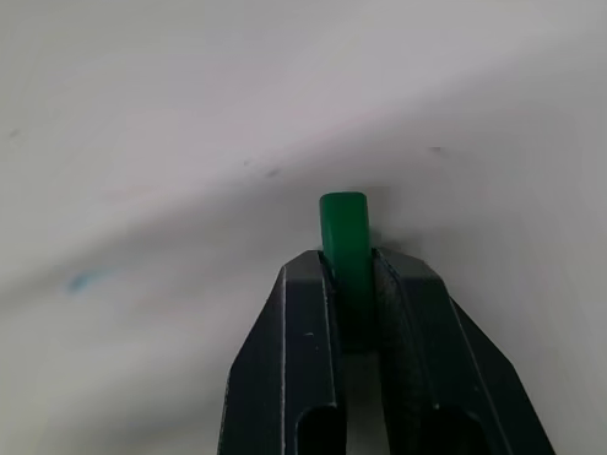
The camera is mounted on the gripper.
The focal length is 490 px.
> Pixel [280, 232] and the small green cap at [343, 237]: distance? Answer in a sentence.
The real-world distance between pixel [280, 232] and the small green cap at [343, 237] is approximately 1.9 centimetres.
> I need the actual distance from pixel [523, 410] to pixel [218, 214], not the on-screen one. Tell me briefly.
As the crow flies, pixel [523, 410] to pixel [218, 214] is 7.3 centimetres.
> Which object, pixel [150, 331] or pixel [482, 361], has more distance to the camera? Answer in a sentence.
Comparing pixel [150, 331] with pixel [482, 361], the object at greater depth is pixel [150, 331].
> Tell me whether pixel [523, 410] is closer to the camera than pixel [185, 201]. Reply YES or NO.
YES.
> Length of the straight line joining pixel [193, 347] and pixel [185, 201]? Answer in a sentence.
The real-world distance between pixel [193, 347] and pixel [185, 201] is approximately 3.5 centimetres.
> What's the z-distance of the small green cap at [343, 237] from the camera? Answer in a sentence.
The distance between the camera and the small green cap at [343, 237] comes out to 9.4 centimetres.
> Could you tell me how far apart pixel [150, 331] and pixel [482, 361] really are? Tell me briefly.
Straight-line distance, pixel [150, 331] to pixel [482, 361]: 6.3 centimetres.
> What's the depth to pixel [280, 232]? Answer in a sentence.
Seen from the camera, pixel [280, 232] lies at a depth of 10.7 centimetres.
